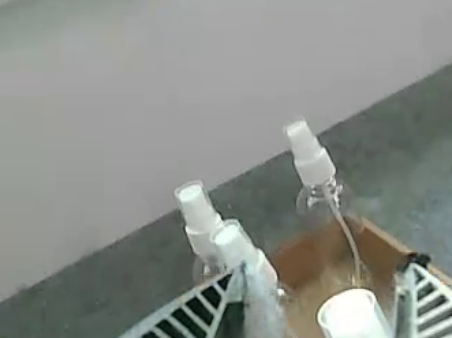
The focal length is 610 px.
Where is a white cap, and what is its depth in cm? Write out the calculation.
Position in the image: (314, 166)
Edges: (293, 123), (323, 182)
Span in the image = sqrt((323 - 293)^2 + (182 - 123)^2) = 66 px
Real span: about 4.2 cm
Distance = focal length * real span / span in the image = 610 * 4.2 / 66 = 38.8 cm
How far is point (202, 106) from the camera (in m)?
0.550
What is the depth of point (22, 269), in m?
0.537
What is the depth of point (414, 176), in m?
0.537
